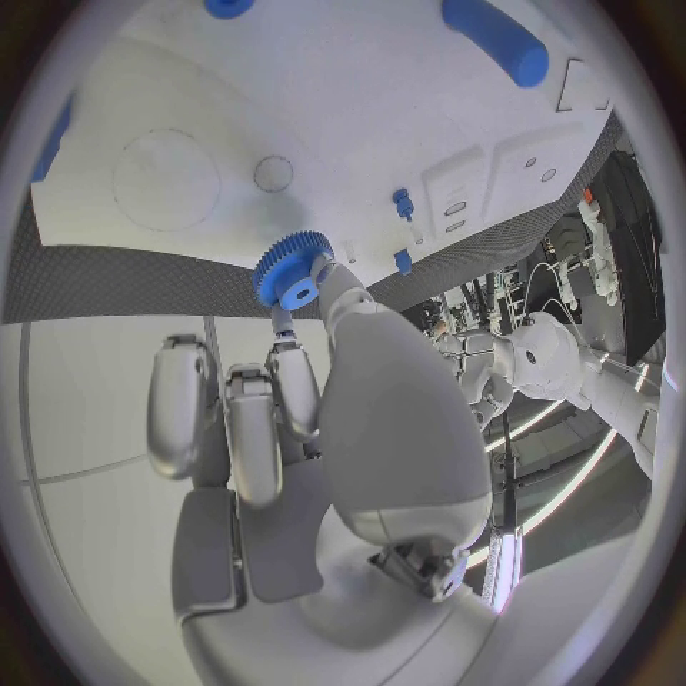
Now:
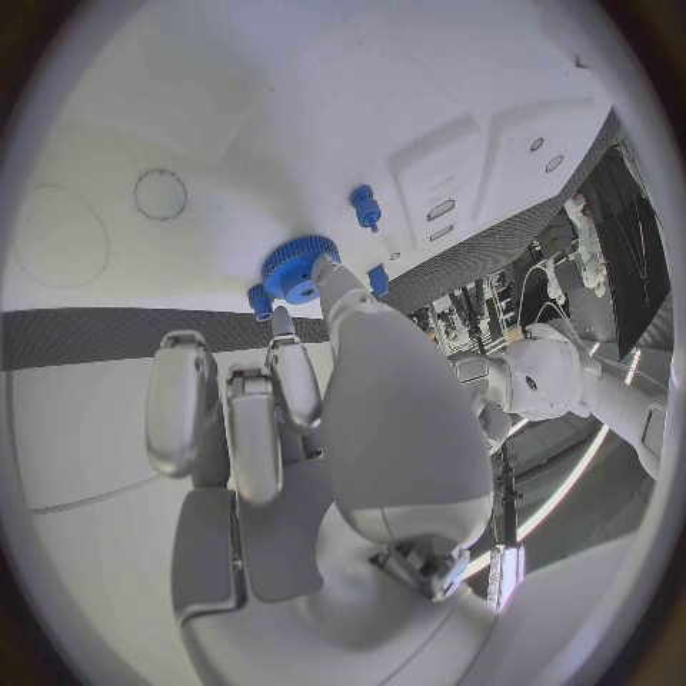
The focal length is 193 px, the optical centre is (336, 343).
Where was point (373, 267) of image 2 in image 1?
[399, 251]
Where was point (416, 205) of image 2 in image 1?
[438, 204]
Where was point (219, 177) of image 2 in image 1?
[316, 171]
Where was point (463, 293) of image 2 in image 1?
[475, 286]
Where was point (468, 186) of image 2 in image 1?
[476, 192]
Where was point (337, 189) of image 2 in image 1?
[384, 190]
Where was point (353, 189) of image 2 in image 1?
[395, 191]
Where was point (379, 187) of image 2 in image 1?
[413, 191]
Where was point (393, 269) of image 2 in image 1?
[416, 253]
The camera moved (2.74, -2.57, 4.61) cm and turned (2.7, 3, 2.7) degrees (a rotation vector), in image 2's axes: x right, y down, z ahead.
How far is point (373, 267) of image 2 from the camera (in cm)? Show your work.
In image 1: (399, 251)
Lens distortion: too large to triangulate
Depth ≈ 20.7 cm
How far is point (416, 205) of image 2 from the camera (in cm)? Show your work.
In image 1: (438, 204)
Lens distortion: too large to triangulate
Depth ≈ 11.6 cm
